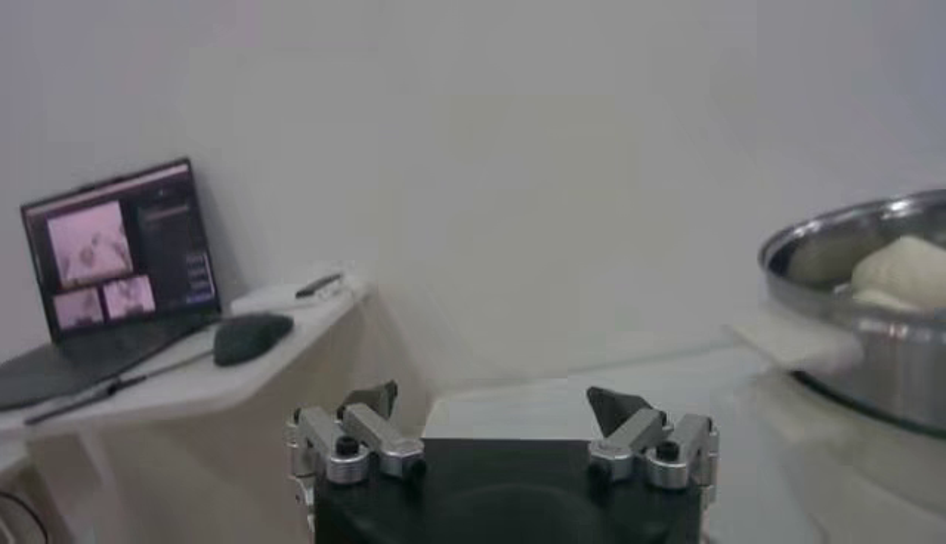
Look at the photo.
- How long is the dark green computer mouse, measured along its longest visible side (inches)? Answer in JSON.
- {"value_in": 3.4}
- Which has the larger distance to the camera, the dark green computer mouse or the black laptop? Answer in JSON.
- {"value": "black laptop"}
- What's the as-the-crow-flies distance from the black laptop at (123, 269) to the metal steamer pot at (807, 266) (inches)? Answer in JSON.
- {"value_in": 37.3}
